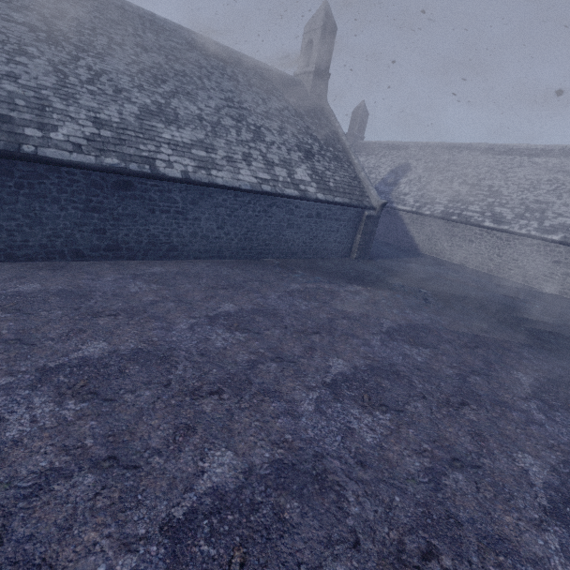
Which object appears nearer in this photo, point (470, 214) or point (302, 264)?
point (302, 264)

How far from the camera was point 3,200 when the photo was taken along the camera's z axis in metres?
7.66

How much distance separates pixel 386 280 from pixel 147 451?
11983mm

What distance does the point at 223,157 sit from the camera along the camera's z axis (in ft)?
37.7

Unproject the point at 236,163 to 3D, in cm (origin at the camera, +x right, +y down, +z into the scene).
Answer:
(-190, -474, 1177)

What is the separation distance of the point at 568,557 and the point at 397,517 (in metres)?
1.94

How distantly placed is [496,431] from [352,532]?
355cm

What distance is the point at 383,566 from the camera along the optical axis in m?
2.97

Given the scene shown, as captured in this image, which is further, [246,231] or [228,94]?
[228,94]

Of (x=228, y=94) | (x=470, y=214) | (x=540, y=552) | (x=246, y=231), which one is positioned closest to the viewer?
(x=540, y=552)

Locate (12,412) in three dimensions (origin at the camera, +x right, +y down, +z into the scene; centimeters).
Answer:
(-354, 166, 380)

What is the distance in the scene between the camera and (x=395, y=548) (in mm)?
3148

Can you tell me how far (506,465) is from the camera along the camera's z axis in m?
4.54

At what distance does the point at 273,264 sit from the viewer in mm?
12734

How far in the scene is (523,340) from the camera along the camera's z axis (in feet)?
31.5

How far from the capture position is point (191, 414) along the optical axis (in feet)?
14.2

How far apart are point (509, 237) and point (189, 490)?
2262 cm

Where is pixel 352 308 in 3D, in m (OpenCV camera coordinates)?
(2.14, 0.76, 9.54)

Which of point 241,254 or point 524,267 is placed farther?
point 524,267

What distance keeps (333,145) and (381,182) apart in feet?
42.7

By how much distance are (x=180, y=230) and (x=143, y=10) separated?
10212 mm

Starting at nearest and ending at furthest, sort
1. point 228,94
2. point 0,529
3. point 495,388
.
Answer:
point 0,529 < point 495,388 < point 228,94

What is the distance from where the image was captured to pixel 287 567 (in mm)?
2810
